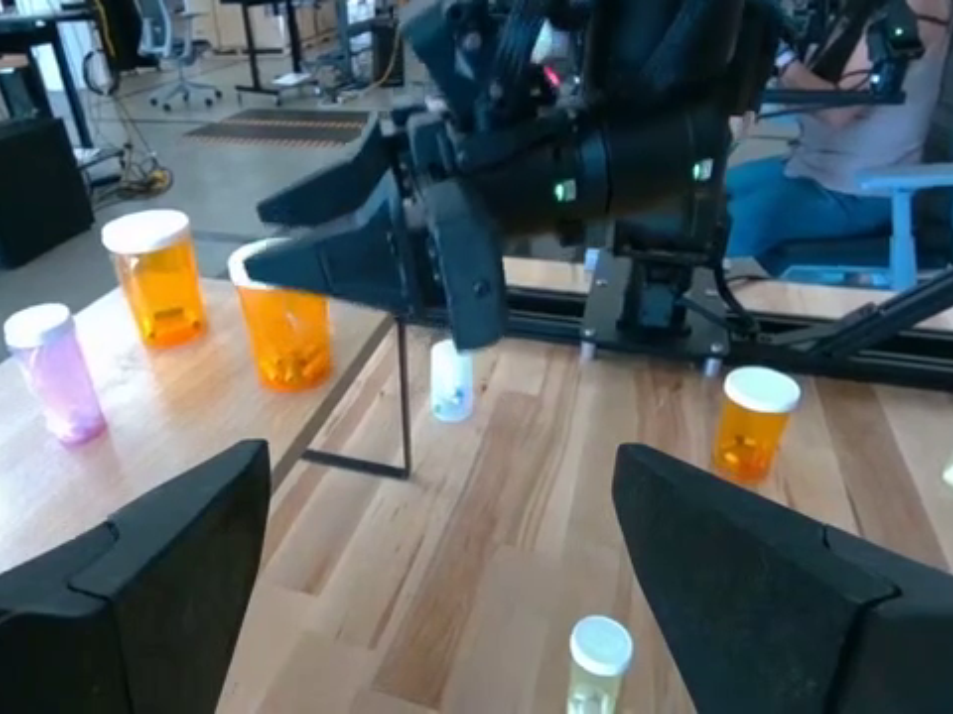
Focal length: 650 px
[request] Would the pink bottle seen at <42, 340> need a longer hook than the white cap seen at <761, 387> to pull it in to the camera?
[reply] No.
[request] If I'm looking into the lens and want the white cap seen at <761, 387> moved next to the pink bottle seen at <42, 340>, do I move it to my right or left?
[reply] Right.
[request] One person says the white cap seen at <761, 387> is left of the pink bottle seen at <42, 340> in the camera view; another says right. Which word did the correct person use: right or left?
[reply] Right.
